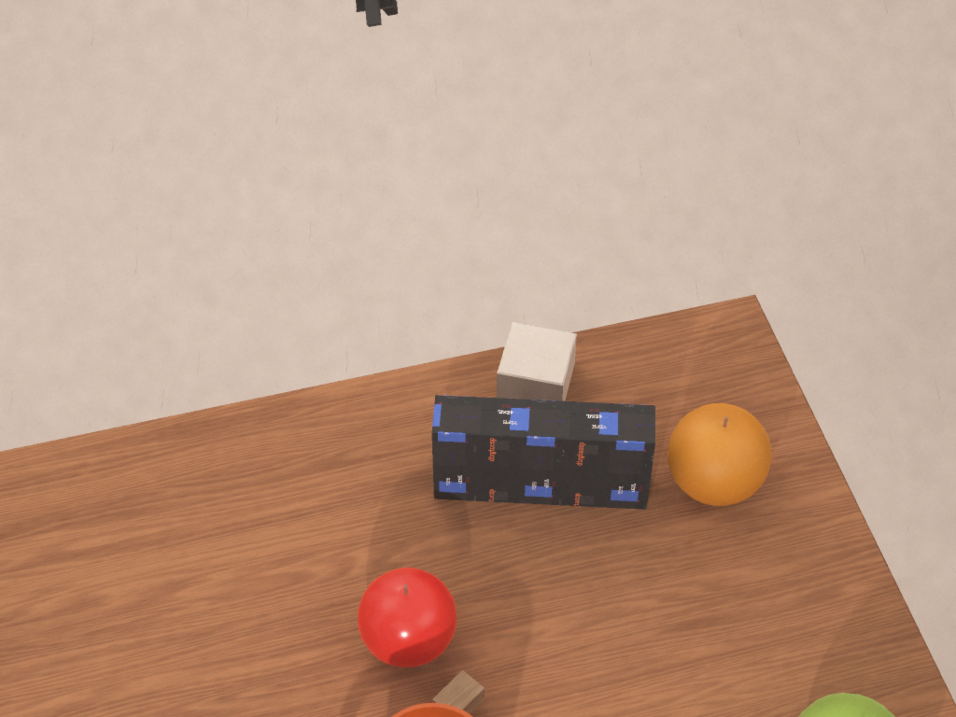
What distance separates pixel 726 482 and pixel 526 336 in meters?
0.216

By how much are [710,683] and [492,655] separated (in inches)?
6.39

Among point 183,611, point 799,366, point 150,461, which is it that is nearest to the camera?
point 183,611

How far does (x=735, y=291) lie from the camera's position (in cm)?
242.9

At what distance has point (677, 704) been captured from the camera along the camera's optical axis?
4.158 feet

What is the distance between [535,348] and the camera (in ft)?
4.677

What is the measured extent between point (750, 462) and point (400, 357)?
1.077m

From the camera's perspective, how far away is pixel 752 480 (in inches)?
52.52

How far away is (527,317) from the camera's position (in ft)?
7.870

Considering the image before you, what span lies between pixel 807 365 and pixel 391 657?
1224mm

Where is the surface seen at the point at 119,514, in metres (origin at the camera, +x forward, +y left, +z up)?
(1.372, 0.284, -0.124)

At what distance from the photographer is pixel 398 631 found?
1.239 meters

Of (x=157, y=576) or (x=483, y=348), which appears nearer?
(x=157, y=576)

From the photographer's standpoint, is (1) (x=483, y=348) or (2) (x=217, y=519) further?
(1) (x=483, y=348)

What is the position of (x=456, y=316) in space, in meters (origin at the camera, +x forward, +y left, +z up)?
(2.400, 0.029, 0.057)

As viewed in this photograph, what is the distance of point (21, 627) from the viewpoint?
1.307m

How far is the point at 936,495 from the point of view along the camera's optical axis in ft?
7.258
